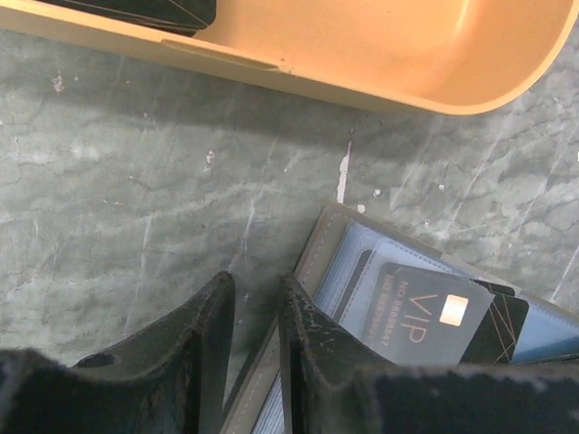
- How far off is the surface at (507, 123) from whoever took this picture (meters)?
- Roughly 0.180 meters from the viewpoint.
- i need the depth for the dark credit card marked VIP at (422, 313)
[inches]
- It's about 6.5 inches away.
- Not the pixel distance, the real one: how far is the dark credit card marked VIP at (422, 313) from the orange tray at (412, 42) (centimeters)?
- Around 9.6 centimeters.
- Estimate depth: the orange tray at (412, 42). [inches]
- That's 6.0 inches.
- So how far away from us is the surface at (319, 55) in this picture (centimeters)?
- Roughly 14.1 centimeters.
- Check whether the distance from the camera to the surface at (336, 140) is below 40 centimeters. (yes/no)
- yes
